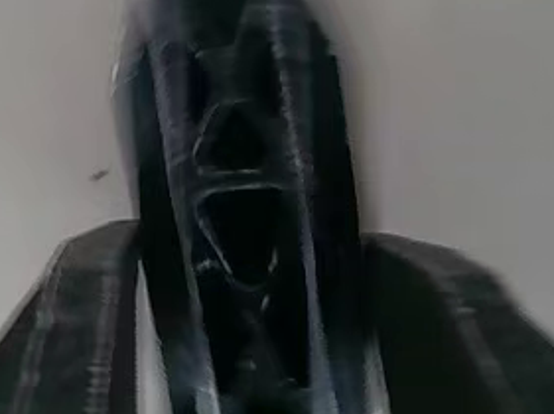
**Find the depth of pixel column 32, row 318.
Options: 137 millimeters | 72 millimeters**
72 millimeters

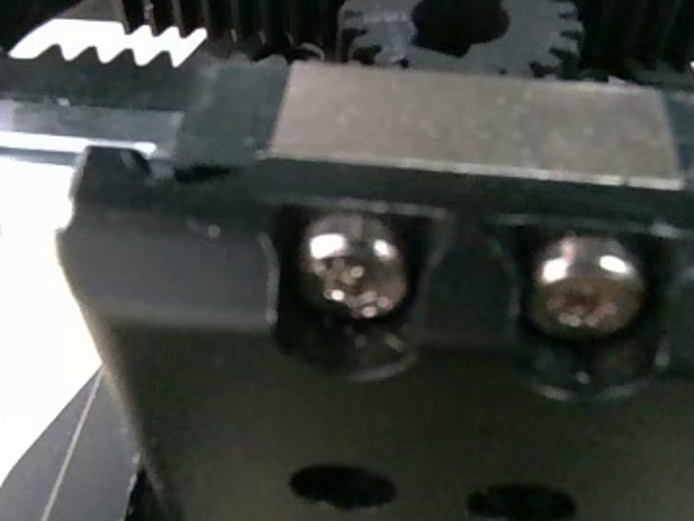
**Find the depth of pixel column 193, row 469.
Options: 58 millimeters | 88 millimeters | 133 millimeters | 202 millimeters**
58 millimeters

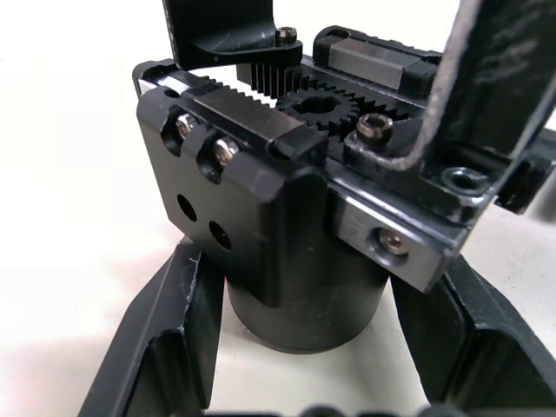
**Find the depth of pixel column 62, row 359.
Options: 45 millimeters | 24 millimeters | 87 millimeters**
87 millimeters

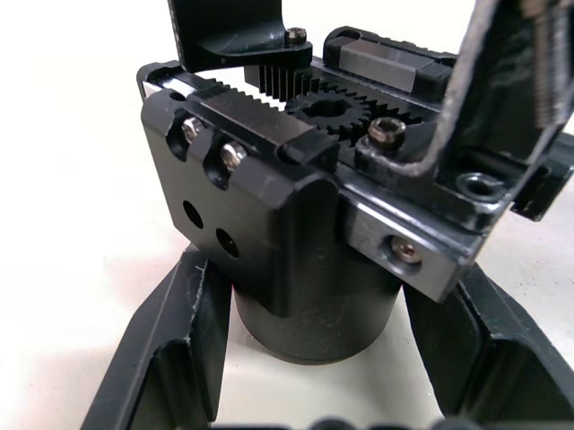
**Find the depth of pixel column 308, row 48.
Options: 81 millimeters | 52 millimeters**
81 millimeters

